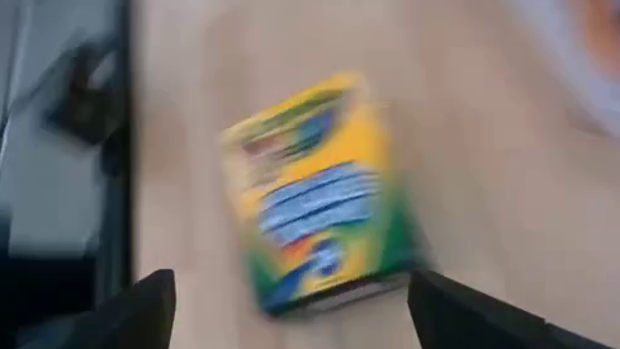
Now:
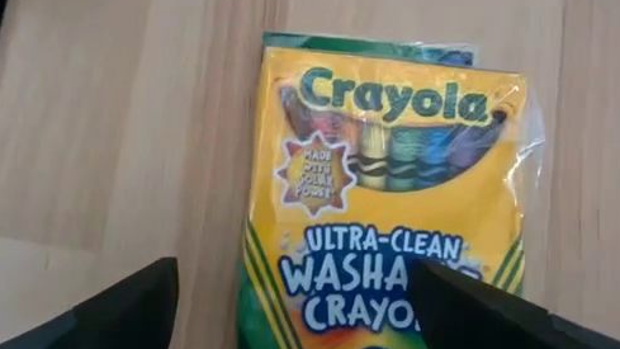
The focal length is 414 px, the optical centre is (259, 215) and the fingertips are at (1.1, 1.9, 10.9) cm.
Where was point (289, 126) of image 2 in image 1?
[247, 153]
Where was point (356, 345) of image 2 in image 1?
[311, 244]
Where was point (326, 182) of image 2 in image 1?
[272, 168]
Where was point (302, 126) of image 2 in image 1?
[254, 149]
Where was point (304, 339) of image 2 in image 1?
[277, 254]
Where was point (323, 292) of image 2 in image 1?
[282, 224]
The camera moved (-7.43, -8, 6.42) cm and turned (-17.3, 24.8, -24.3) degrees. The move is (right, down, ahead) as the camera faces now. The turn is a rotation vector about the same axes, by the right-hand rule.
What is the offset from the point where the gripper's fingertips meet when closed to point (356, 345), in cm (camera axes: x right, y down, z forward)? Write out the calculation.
Same point in image 1: (311, 244)
Lens distortion: small
Without the rotation = (311, 244) rotated by (17.3, -24.8, 24.3) degrees = (141, 98)
Shift in y = 98 − 345 = -247 px
Pixels from centre = 98 − 215 = -117 px
Depth = (focal length × move down − pixels from centre × move ahead) / shift = (414 × (-8) − (-117) × 6.42) / (-247) = (-3312 − (-751.14)) / (-247) = -2560.86 / (-247) = 10.4 cm
Right of the camera = (x − centre x) × depth / focal length = (356 − 259) × 10.4 / 414 = 2.4 cm
Down from the camera = (y − centre y) × depth / focal length = (345 − 215) × 10.4 / 414 = 3.3 cm
From the fingertips = (right, down, depth) − fingertips = (2.4, 3.3, 10.4) − (1.1, 1.9, 10.9) = (1.3, 1.4, -0.5) cm
Between the fingers? maybe
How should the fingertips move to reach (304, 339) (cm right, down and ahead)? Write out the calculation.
Same point in image 1: (277, 254)
Lens distortion: small
Without the rotation = (277, 254) rotated by (17.3, -24.8, 24.3) degrees = (101, 91)
Shift in y = 91 − 339 = -248 px
Pixels from centre = 91 − 215 = -124 px
Depth = (focal length × move down − pixels from centre × move ahead) / shift = (414 × (-8) − (-124) × 6.42) / (-248) = (-3312 − (-796.08)) / (-248) = -2515.92 / (-248) = 10.1 cm
Right of the camera = (x − centre x) × depth / focal length = (304 − 259) × 10.1 / 414 = 1.1 cm
Down from the camera = (y − centre y) × depth / focal length = (339 − 215) × 10.1 / 414 = 3.0 cm
From the fingertips = (right, down, depth) − fingertips = (1.1, 3.0, 10.1) − (1.1, 1.9, 10.9) = (0.0, 1.1, -0.8) cm
Between the fingers? yes
